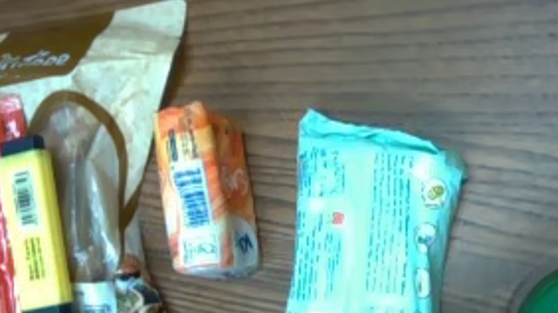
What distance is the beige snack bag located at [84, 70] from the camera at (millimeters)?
Roughly 317mm from the viewpoint.

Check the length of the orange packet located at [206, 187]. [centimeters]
I make the orange packet located at [206, 187] about 7.7cm.

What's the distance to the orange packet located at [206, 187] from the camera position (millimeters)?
Maybe 280mm.

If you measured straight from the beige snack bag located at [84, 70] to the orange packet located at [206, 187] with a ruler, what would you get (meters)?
It comes to 0.095m.

